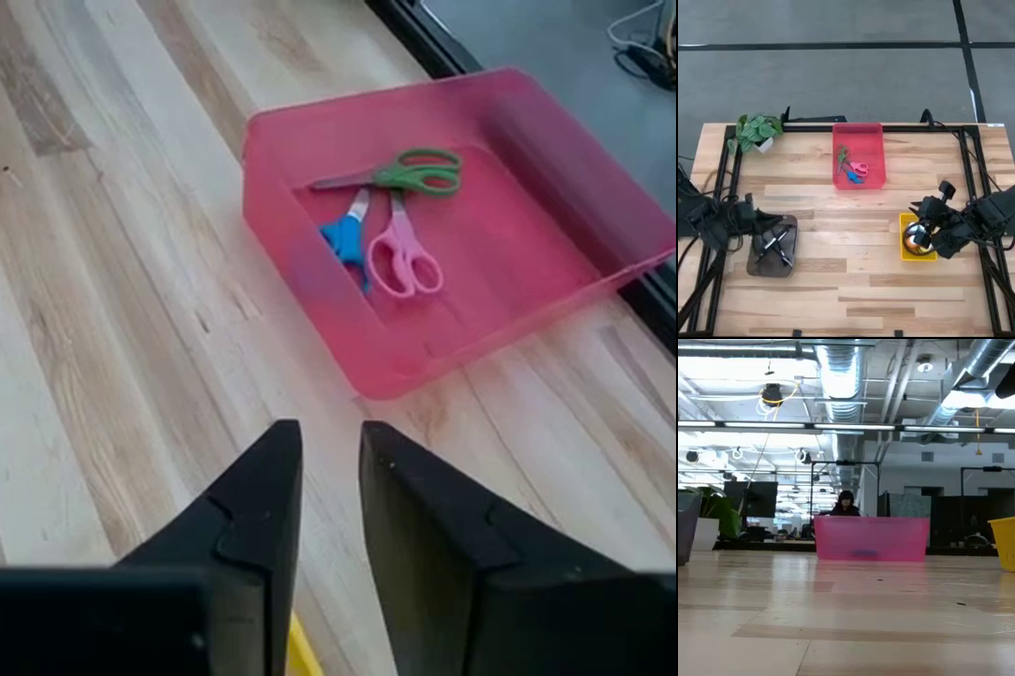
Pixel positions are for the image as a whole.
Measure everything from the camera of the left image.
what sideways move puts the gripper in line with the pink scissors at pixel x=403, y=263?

Right: 8cm

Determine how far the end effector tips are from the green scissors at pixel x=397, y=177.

38cm

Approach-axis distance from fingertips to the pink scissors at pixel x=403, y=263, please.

31cm

